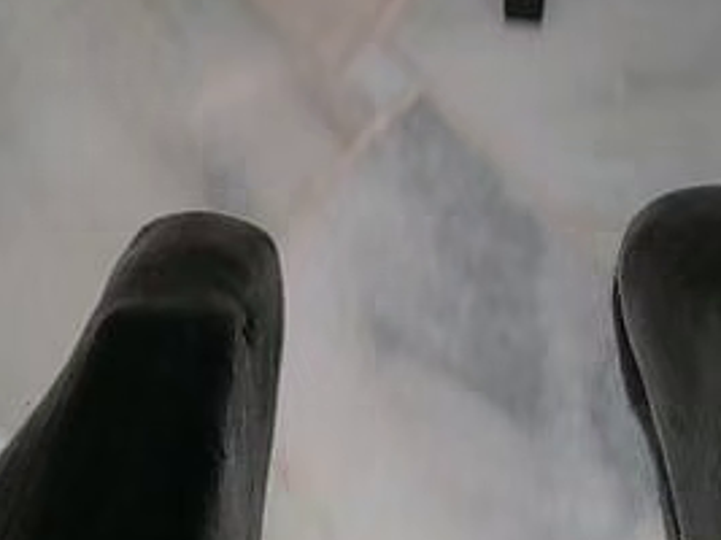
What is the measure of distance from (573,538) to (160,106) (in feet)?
1.157

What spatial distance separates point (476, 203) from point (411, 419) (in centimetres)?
13.2

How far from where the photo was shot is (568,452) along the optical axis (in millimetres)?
627

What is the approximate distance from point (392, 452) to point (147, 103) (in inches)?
10.14

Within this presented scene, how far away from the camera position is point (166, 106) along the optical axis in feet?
2.185

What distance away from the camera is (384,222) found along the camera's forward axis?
64.1 cm

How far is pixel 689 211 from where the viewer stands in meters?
0.104

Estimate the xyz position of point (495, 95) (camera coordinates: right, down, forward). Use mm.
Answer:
(78, -100, 621)

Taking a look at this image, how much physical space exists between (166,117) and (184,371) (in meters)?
0.613

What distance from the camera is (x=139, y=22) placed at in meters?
0.666

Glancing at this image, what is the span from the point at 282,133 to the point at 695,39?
244 mm

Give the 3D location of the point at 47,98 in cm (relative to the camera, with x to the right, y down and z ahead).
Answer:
(-19.7, -10.8, 68.5)

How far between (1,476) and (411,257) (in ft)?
1.880

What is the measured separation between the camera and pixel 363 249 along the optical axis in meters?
0.645

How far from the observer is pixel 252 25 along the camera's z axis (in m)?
0.650

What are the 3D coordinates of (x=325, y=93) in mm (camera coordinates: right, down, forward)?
(-20, -105, 643)

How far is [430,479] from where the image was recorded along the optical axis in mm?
646

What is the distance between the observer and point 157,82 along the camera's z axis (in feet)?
2.186
